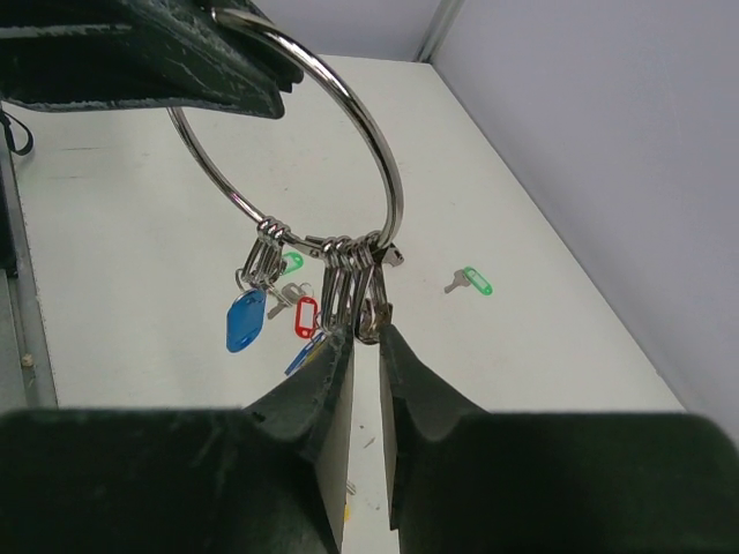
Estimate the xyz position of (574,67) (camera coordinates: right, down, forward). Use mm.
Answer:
(316, -330, 691)

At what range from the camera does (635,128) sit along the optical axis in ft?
2.09

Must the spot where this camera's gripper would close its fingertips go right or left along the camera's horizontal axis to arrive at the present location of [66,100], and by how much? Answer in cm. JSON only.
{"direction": "left", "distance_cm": 8.3}

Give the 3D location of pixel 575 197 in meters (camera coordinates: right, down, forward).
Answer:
(0.334, -0.135, 0.731)

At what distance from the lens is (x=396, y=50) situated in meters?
0.92

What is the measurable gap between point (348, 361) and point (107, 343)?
356 millimetres

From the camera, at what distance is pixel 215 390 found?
40.2cm

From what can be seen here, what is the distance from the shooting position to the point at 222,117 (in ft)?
1.95

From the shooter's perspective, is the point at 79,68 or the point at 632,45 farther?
the point at 632,45

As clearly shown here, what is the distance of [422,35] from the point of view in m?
0.91

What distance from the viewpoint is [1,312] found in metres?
0.37

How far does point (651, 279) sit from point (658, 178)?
5.77 inches

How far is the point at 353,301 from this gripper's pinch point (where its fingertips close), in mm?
16

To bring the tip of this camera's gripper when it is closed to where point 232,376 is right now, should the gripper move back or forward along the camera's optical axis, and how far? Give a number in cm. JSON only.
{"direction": "forward", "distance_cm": 26.5}

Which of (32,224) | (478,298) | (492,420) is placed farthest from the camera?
(478,298)

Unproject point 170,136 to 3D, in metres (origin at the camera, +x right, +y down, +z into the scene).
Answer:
(-0.244, -0.174, 0.543)

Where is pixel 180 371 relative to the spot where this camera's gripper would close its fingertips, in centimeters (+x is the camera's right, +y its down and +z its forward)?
(-16.9, 6.4, 25.0)

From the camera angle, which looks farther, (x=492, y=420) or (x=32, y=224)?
(x=32, y=224)

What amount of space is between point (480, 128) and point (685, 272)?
1.418ft

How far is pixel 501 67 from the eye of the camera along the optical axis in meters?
0.80

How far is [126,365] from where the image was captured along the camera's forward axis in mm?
385

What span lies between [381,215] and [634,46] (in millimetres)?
424

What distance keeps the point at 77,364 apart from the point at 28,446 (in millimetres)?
408

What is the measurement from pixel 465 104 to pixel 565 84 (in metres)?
0.21

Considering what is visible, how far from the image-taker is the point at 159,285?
436 millimetres

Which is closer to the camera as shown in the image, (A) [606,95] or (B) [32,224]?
(B) [32,224]

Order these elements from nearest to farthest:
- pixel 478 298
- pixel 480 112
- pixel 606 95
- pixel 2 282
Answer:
pixel 2 282 < pixel 478 298 < pixel 606 95 < pixel 480 112
